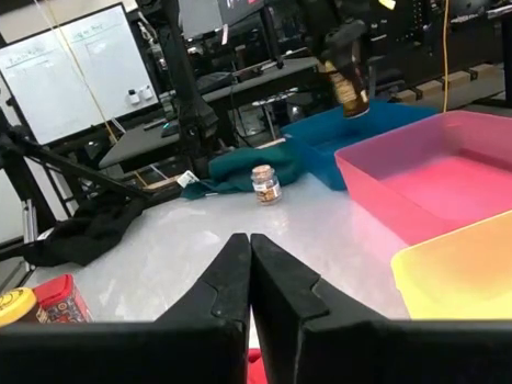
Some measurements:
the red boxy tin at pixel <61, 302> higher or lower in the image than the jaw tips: lower
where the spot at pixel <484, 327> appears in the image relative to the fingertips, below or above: below
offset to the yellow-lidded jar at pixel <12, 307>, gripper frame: left 0.186 m, then down 0.146 m, then forward 0.149 m
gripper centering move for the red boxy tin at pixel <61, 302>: left 0.169 m, then down 0.177 m
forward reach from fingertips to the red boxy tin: 0.197 m
